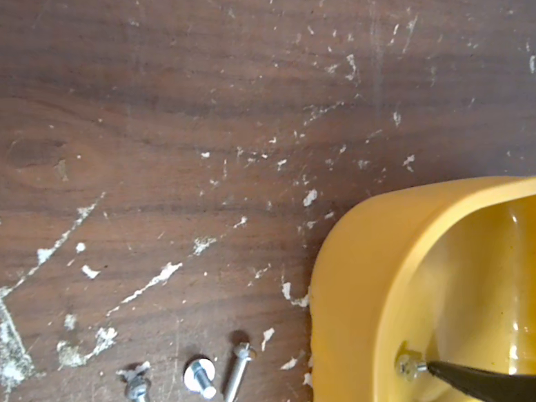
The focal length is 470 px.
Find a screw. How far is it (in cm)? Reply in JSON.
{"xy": [244, 347], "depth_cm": 19.1}
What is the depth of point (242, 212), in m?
0.189
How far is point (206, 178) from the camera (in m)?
0.181
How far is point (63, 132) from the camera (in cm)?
15.7
